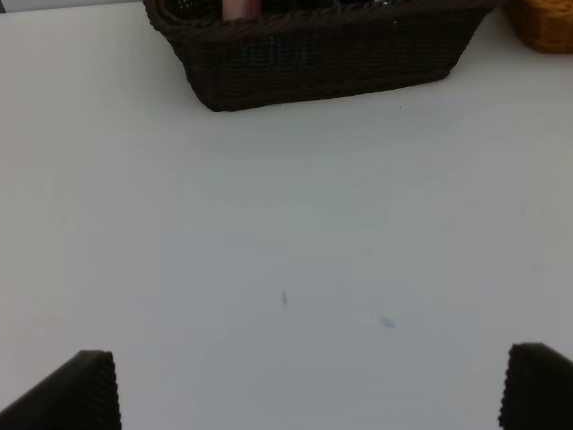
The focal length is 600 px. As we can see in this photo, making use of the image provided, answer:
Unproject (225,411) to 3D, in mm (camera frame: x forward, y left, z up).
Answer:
(362, 36, -117)

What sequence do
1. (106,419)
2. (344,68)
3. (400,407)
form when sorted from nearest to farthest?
(106,419)
(400,407)
(344,68)

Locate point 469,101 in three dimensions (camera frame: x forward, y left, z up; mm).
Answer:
(550, -165, 102)

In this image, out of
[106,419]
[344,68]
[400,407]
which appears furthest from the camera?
[344,68]

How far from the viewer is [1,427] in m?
0.09

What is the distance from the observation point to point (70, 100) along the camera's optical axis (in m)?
0.54

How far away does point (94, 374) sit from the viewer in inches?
4.34

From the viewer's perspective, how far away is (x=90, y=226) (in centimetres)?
45.1

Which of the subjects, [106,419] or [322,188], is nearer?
[106,419]

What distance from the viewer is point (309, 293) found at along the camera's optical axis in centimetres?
41.5

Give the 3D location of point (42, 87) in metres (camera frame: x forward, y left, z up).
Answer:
(0.553, 0.219, 0.114)

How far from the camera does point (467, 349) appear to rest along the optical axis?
38.9 centimetres

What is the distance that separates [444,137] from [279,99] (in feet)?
0.48

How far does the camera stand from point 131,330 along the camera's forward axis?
1.299ft

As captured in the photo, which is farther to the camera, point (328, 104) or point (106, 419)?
point (328, 104)

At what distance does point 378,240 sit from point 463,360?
4.14 inches

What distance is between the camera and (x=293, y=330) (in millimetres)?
397

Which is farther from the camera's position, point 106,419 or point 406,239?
point 406,239

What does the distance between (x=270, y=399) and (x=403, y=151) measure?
24.2cm

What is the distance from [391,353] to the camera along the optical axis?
1.268ft

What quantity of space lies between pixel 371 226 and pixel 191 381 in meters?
0.17

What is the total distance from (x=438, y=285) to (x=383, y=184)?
0.327 ft

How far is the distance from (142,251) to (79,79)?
21.3cm
